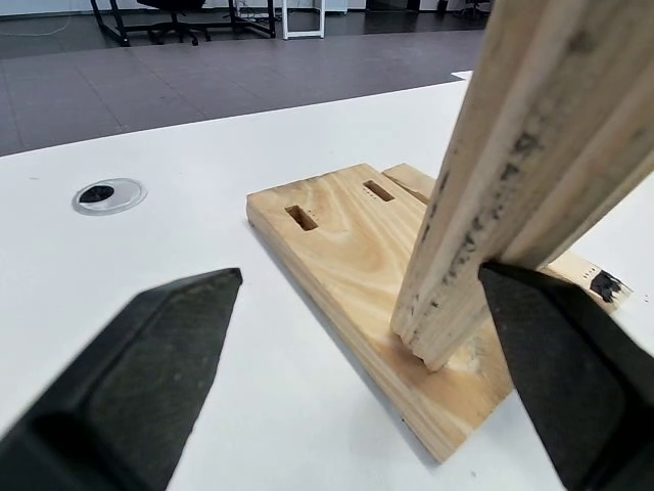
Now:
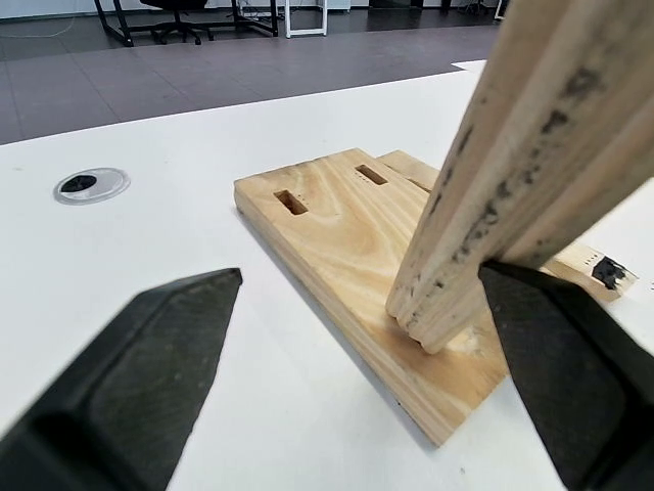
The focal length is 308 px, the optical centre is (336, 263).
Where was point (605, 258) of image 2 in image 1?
[602, 272]
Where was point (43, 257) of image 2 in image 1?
[66, 268]
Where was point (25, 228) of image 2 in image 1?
[45, 239]
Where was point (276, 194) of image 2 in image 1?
[287, 209]
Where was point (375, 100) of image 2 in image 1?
[377, 111]
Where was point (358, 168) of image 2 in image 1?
[366, 184]
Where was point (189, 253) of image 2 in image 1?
[206, 264]
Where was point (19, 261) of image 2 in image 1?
[43, 272]
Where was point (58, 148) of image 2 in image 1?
[72, 159]
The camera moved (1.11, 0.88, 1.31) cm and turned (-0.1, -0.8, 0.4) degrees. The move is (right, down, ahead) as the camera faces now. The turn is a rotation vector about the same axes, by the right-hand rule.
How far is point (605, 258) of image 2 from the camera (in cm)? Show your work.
In image 1: (602, 272)
Lens distortion: small
Without the rotation = (602, 272) rotated by (0.1, 0.8, -0.4) degrees = (610, 270)
Parallax in y = 270 − 258 = 12 px
Pixels from centre = 270 − 263 = 7 px
Depth = (focal length × move down − pixels from centre × move ahead) ÷ parallax = (308 × 0.88 − 7 × 1.31) ÷ 12 = (271.04 − 9.17) ÷ 12 = 261.87 ÷ 12 = 21.8 cm
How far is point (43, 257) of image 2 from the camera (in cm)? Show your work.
In image 1: (66, 268)
Lens distortion: small
Without the rotation = (66, 268) rotated by (0.1, 0.8, -0.4) degrees = (74, 269)
Parallax in x = 74 − 43 = 31 px
Pixels from centre = 74 − 336 = -262 px
Depth = (focal length × move right − pixels from centre × move ahead) ÷ parallax = (308 × 1.11 − (-262) × 1.31) ÷ 31 = (341.88 − (-343.22)) ÷ 31 = 685.1 ÷ 31 = 22.1 cm
